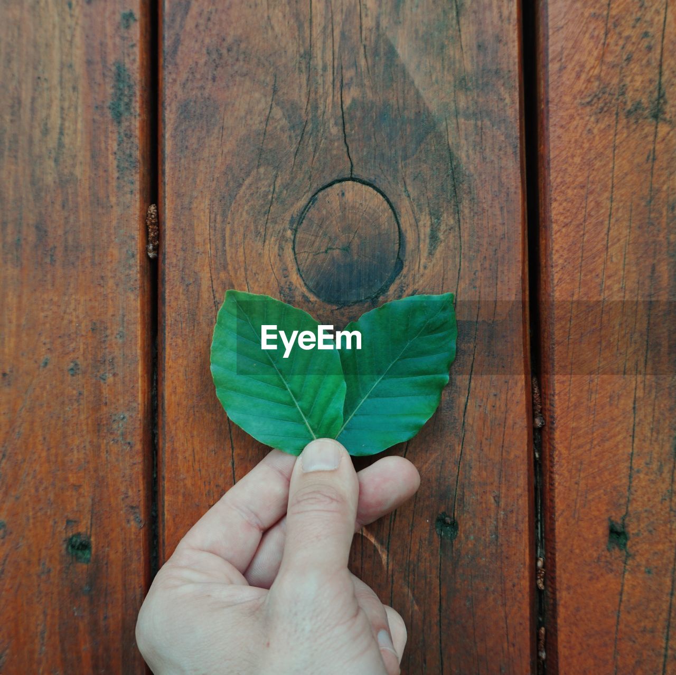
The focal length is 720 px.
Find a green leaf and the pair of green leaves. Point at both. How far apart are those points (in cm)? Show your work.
Green leaf: pixel (274, 377), depth: about 32.8 cm
Pair of green leaves: pixel (332, 376), depth: about 32.5 cm
Difference across the image: about 2.7 cm
Depth difference = 32.8 - 32.5 = 0.3 cm
Total distance = sqrt(difference across the image^2 + depth difference^2) = sqrt(2.7^2 + 0.3^2) = 2.7 cm
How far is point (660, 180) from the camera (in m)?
0.353
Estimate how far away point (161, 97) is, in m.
0.365
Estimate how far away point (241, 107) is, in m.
0.362
